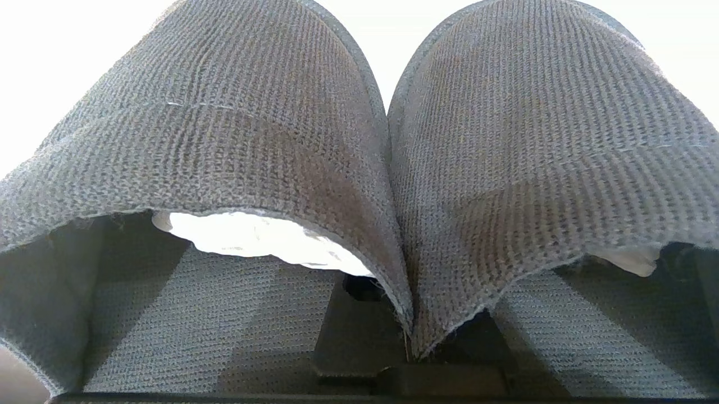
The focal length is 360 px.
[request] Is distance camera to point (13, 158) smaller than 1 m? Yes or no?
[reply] yes
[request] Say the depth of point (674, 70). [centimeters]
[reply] about 42.5 cm
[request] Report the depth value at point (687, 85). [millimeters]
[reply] about 428 mm
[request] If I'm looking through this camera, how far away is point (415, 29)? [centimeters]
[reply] about 41.4 cm
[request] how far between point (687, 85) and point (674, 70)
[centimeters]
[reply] about 2.5 cm
